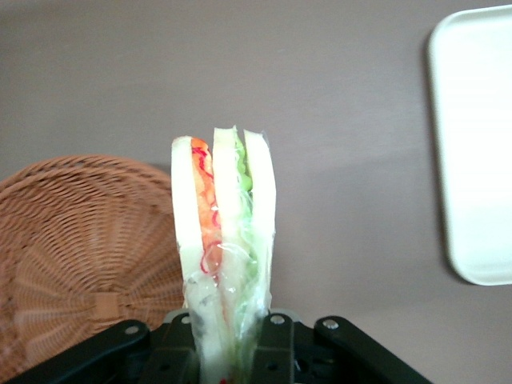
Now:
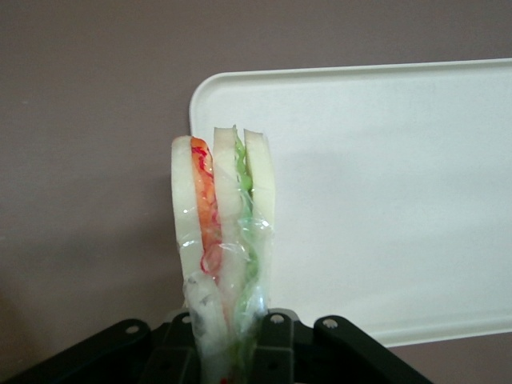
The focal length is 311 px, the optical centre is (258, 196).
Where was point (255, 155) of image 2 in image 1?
moved
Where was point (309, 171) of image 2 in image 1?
out of view
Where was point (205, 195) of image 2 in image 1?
moved
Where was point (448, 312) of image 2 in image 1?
out of view
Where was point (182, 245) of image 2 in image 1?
moved
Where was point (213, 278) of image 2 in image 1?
moved
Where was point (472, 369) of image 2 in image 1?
out of view
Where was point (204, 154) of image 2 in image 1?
moved
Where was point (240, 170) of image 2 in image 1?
moved
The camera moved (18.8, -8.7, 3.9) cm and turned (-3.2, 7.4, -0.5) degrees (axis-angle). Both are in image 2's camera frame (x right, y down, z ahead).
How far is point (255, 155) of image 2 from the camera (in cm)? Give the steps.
Match in image 1: it moved, so can't triangulate
Depth ≈ 15.6 cm
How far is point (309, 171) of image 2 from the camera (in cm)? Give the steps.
Match in image 1: out of view, so can't triangulate
Depth ≈ 29.0 cm
